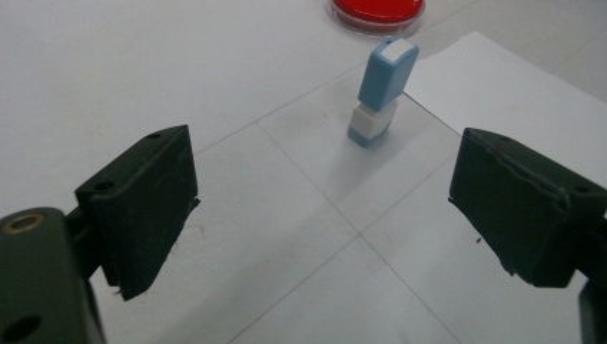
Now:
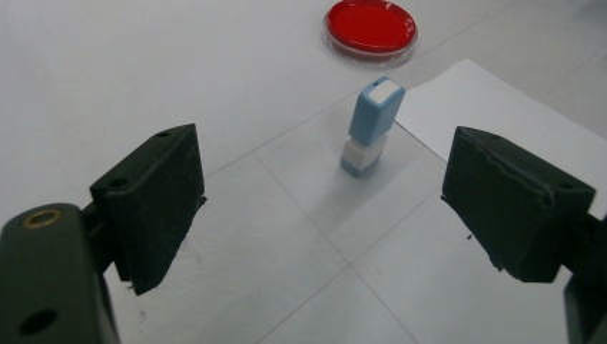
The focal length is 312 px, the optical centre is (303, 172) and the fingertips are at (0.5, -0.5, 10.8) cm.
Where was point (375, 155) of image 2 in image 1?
[385, 123]
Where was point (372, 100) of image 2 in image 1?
[385, 58]
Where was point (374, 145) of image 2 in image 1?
[384, 111]
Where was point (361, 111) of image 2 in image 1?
[372, 72]
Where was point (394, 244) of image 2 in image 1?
[405, 213]
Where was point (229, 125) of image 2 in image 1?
[231, 95]
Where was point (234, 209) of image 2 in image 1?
[237, 179]
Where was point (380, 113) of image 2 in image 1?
[392, 73]
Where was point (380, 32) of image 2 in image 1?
[386, 2]
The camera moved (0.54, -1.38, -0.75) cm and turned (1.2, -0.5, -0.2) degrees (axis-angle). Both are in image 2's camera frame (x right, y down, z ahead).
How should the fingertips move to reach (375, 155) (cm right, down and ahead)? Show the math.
Match in image 1: (385, 123)
Lens distortion: small
With the camera's turn undone = (385, 123) rotated by (-1.2, 0.5, 0.2) degrees = (388, 130)
Parallax in y = 130 − 155 = -25 px
Pixels from centre = 130 − 172 = -42 px
Depth = (focal length × move down − pixels from centre × move ahead) ÷ parallax = (312 × (-1.38) − (-42) × (-0.75)) ÷ (-25) = (-430.56 − 31.5) ÷ (-25) = -462.06 ÷ (-25) = 18.5 cm
Right of the camera = (x − centre x) × depth ÷ focal length = (375 − 303) × 18.5 ÷ 312 = 4.3 cm
Down from the camera = (y − centre y) × depth ÷ focal length = (155 − 172) × 18.5 ÷ 312 = -1.0 cm
From the fingertips = (right, down, depth) − fingertips = (4.3, -1.0, 18.5) − (0.5, -0.5, 10.8) = (3.8, -0.5, 7.7) cm
Would closing now pinch that exact spot? no
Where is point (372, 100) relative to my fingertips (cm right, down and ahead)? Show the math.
Match in image 1: (385, 58)
Lens distortion: small
With the camera's turn undone = (385, 58) rotated by (-1.2, 0.5, 0.2) degrees = (388, 65)
Parallax in y = 65 − 100 = -35 px
Pixels from centre = 65 − 172 = -107 px
Depth = (focal length × move down − pixels from centre × move ahead) ÷ parallax = (312 × (-1.38) − (-107) × (-0.75)) ÷ (-35) = (-430.56 − 80.25) ÷ (-35) = -510.81 ÷ (-35) = 14.6 cm
Right of the camera = (x − centre x) × depth ÷ focal length = (372 − 303) × 14.6 ÷ 312 = 3.2 cm
Down from the camera = (y − centre y) × depth ÷ focal length = (100 − 172) × 14.6 ÷ 312 = -3.4 cm
From the fingertips = (right, down, depth) − fingertips = (3.2, -3.4, 14.6) − (0.5, -0.5, 10.8) = (2.7, -2.9, 3.8) cm
Would closing now pinch that exact spot? no
